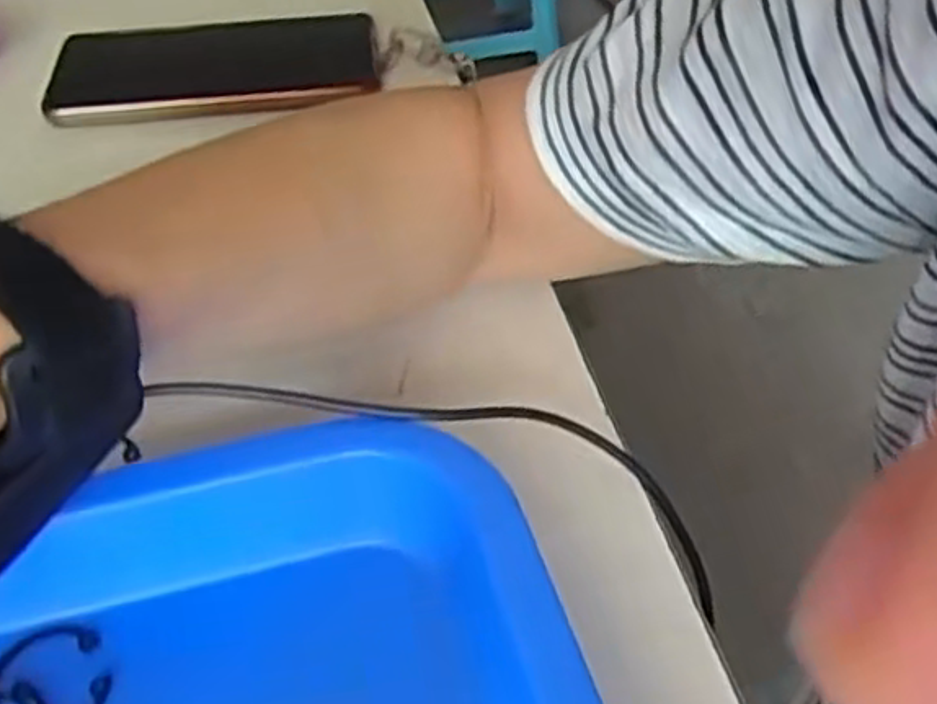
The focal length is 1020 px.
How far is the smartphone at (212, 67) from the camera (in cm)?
52.5
